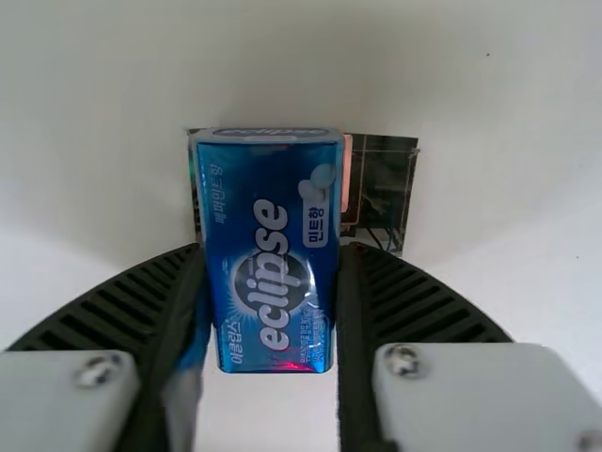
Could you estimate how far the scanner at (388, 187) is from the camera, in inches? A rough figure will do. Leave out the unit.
5
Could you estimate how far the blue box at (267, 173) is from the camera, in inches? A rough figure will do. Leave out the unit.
4
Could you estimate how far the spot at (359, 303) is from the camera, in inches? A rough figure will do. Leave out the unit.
4
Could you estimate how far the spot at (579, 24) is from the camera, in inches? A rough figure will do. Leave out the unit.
4
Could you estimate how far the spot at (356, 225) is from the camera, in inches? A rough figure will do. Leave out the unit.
5
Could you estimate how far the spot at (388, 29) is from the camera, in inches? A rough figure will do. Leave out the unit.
4
